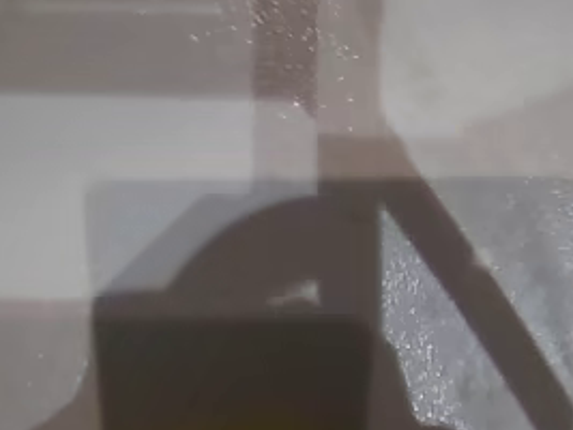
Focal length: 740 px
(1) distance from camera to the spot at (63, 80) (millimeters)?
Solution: 84 millimeters
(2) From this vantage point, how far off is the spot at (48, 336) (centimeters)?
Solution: 9.0 centimeters
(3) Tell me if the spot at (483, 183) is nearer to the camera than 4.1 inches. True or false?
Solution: True
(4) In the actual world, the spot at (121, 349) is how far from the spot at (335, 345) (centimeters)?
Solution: 2.5 centimeters
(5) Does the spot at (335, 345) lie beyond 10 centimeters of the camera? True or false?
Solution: False
